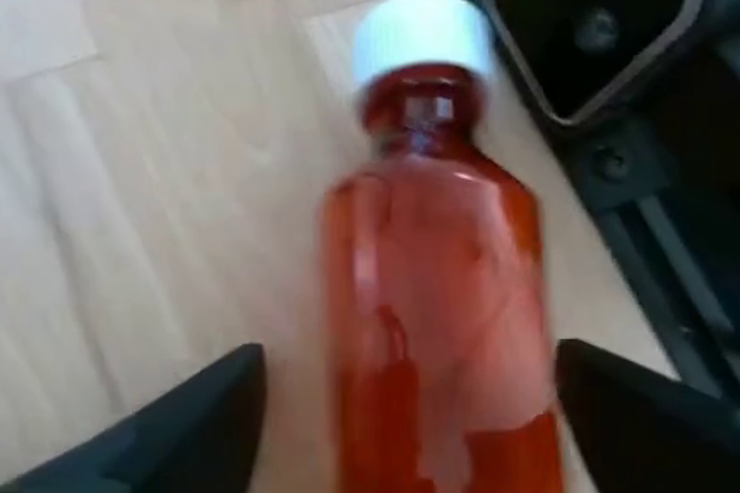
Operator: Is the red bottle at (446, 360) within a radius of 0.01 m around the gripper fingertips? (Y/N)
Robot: N
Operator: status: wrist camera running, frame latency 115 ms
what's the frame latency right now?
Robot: 115 ms
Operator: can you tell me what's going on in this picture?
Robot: a reddish-brown see-through bottle with a white cap is on a pale wooden surface, with dark gripper tips at the bottom and a black metal-looking part at the upper right.
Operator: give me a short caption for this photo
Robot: a white-capped reddish bottle between two dark gripper fingers.
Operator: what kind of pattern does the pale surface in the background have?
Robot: it has a light wood grain pattern with visible seams.
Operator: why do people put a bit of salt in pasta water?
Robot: it seasons the pasta while it cooks so it tastes better.
